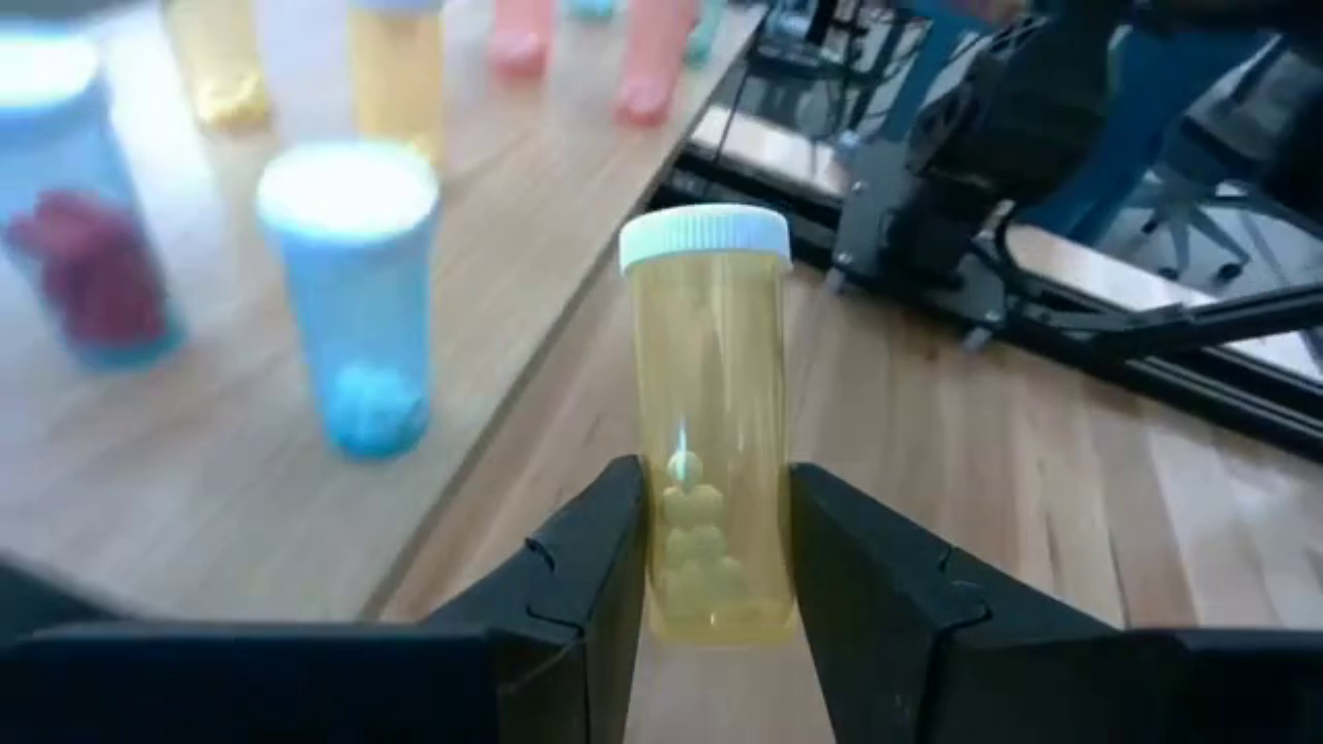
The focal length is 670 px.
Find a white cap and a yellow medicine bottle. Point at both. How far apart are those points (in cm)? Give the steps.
White cap: pixel (705, 228), depth: about 9.9 cm
Yellow medicine bottle: pixel (397, 48), depth: about 17.3 cm
Offset across the image: about 9.9 cm
Depth offset = 17.3 - 9.9 = 7.4 cm
Straight-line distance = sqrt(offset across the image^2 + depth offset^2) = sqrt(9.9^2 + 7.4^2) = 12.4 cm
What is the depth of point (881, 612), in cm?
7.1
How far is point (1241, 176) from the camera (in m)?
2.07
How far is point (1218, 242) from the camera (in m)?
2.47
